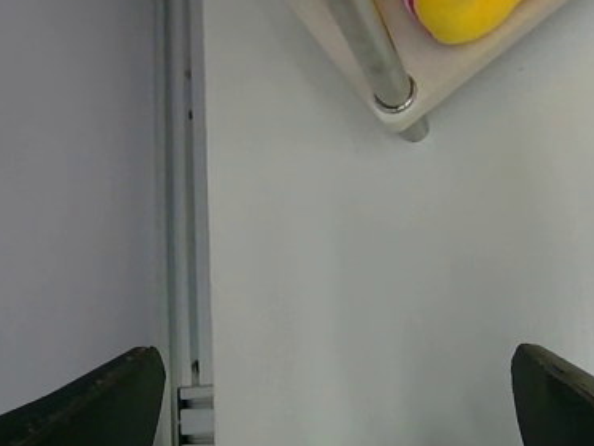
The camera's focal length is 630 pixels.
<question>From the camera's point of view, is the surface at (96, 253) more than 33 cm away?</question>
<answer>Yes.</answer>
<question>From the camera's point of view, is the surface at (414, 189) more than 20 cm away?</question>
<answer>Yes.</answer>
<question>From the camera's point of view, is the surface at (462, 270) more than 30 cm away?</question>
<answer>Yes.</answer>
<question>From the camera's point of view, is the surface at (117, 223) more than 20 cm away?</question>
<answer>Yes.</answer>
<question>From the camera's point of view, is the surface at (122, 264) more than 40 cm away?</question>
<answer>Yes.</answer>
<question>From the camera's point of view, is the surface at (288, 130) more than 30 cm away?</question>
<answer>Yes.</answer>
